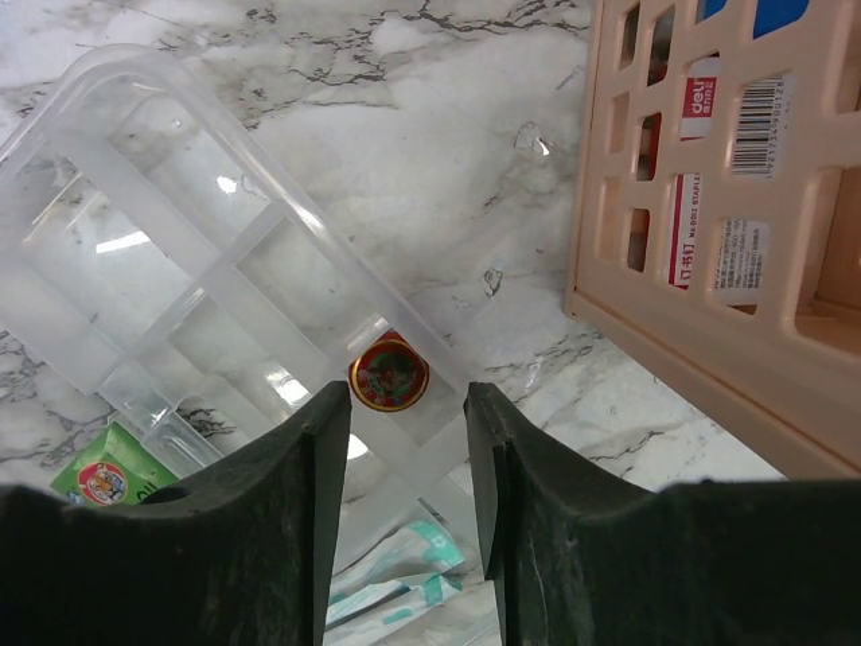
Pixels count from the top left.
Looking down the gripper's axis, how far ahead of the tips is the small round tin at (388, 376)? 1.3 centimetres
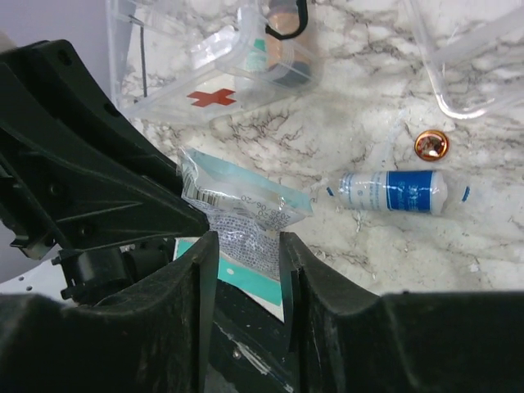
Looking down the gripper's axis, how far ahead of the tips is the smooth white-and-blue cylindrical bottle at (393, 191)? 8.7 centimetres
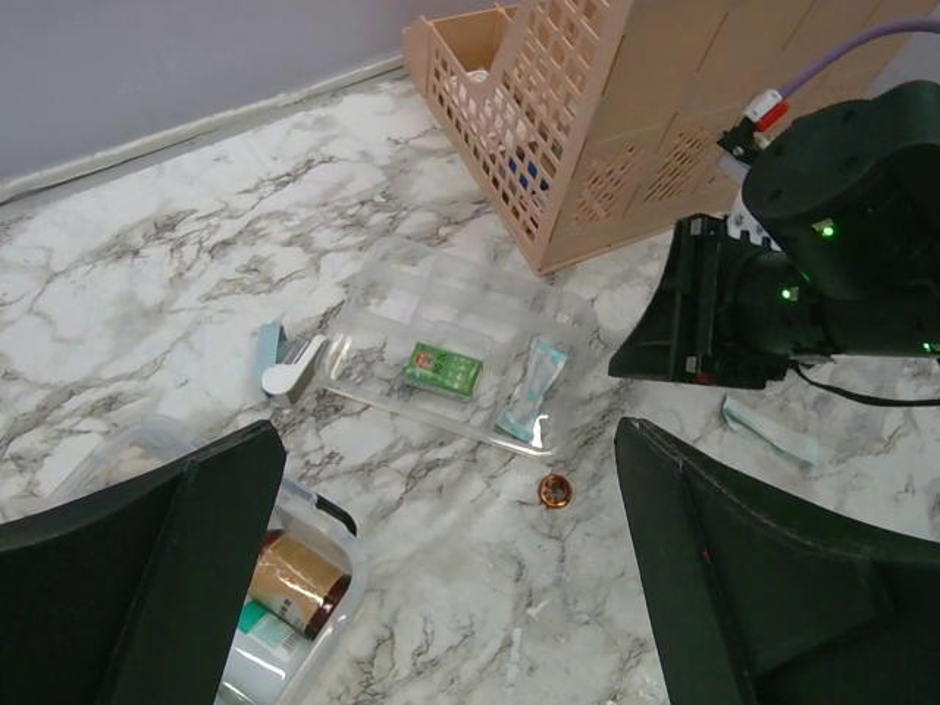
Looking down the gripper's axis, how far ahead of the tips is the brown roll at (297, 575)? 4.6 centimetres
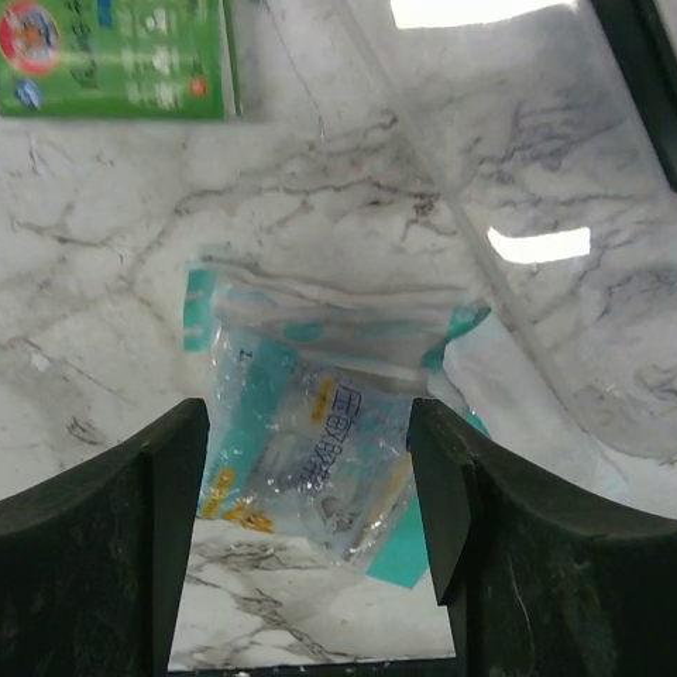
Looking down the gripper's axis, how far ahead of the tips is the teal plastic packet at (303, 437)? 0.8 centimetres
